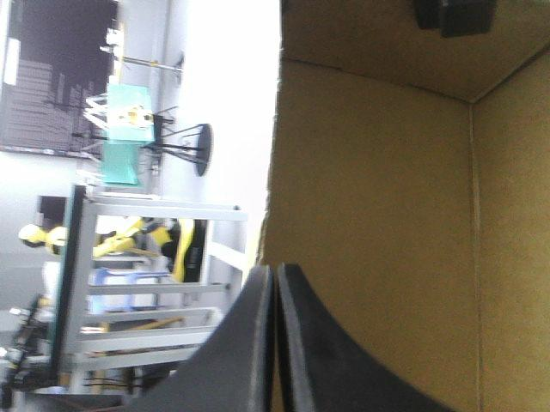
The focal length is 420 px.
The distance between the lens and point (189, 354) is 7 feet.
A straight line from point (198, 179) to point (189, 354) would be 6 feet long.
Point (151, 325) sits 9 feet from the camera.
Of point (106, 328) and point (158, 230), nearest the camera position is point (106, 328).
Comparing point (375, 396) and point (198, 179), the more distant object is point (198, 179).
